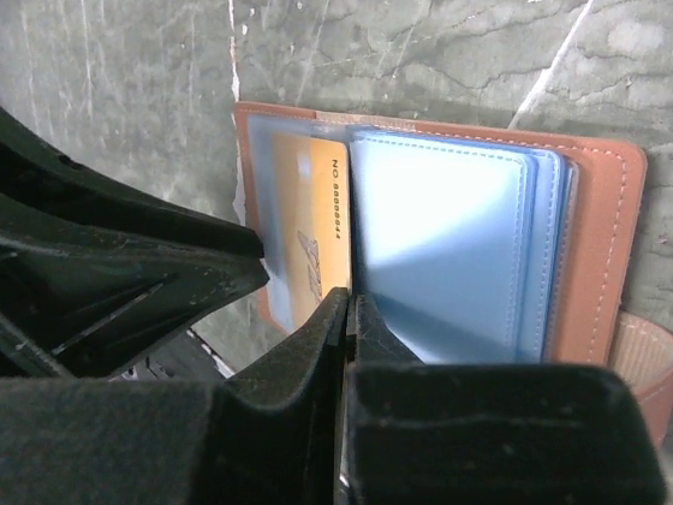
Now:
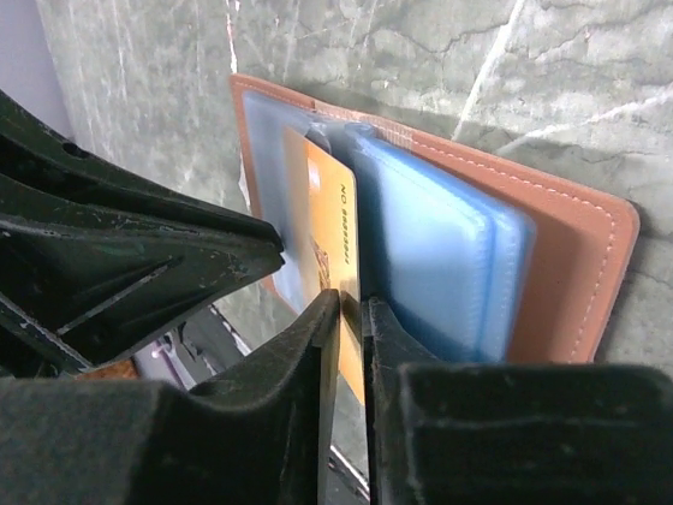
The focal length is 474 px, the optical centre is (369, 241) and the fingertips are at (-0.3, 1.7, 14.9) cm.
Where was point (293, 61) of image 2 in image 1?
[309, 88]
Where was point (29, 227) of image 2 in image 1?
[39, 247]
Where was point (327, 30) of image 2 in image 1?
[351, 60]
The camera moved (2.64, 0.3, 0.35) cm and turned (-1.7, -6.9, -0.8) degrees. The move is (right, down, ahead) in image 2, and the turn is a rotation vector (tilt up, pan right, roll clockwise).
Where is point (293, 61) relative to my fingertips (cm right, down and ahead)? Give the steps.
In image 1: (309, 88)
Lens distortion: small
Without the rotation = (309, 88) rotated by (1.7, 6.9, 0.8) degrees = (368, 73)
Disparity in x = 368 - 293 = 75 px
Pixels from centre = 368 - 369 = -1 px
Depth = (focal length * move right - pixels from centre * move ahead) / disparity = (474 * 2.64 - (-1) * 0.35) / 75 = (1251.36 - (-0.35)) / 75 = 1251.71 / 75 = 16.7 cm
Right of the camera = (x - centre x) * depth / focal length = (293 - 369) * 16.7 / 474 = -2.7 cm
Down from the camera = (y - centre y) * depth / focal length = (61 - 241) * 16.7 / 474 = -6.3 cm
From the fingertips = (right, down, depth) - fingertips = (-2.7, -6.3, 16.7) - (-0.3, 1.7, 14.9) = (-2.4, -8.0, 1.8) cm
Between the fingers? no
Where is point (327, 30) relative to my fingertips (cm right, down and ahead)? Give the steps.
In image 1: (351, 60)
Lens distortion: small
Without the rotation = (351, 60) rotated by (1.7, 6.9, 0.8) degrees = (411, 43)
Disparity in x = 411 - 327 = 84 px
Pixels from centre = 411 - 369 = 42 px
Depth = (focal length * move right - pixels from centre * move ahead) / disparity = (474 * 2.64 - 42 * 0.35) / 84 = (1251.36 - 14.7) / 84 = 1236.66 / 84 = 14.7 cm
Right of the camera = (x - centre x) * depth / focal length = (327 - 369) * 14.7 / 474 = -1.3 cm
Down from the camera = (y - centre y) * depth / focal length = (30 - 241) * 14.7 / 474 = -6.5 cm
From the fingertips = (right, down, depth) - fingertips = (-1.3, -6.5, 14.7) - (-0.3, 1.7, 14.9) = (-1.0, -8.2, -0.2) cm
Between the fingers? no
